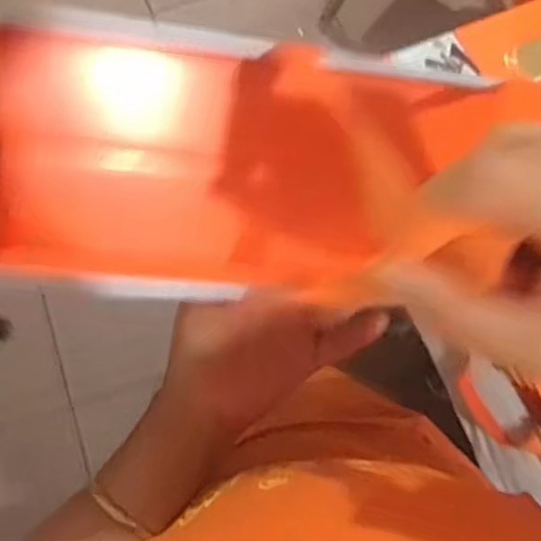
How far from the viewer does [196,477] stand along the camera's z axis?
1.500ft

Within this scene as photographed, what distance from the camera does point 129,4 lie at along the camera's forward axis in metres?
1.563

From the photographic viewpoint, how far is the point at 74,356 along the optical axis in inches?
55.00

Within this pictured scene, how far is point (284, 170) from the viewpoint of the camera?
1.205 ft

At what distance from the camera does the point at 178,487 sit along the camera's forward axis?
0.453 meters

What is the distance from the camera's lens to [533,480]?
0.778 m

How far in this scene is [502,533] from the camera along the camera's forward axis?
294 mm

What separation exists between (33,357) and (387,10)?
1096 mm

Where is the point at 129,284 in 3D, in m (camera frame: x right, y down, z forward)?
(-0.070, 0.006, 0.345)

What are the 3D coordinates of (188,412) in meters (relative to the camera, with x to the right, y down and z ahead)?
(-0.054, 0.089, 0.464)

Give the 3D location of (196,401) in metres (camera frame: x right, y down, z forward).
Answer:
(-0.050, 0.082, 0.466)

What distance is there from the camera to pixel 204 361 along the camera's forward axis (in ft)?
1.542

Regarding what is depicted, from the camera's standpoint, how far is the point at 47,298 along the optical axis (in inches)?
55.30
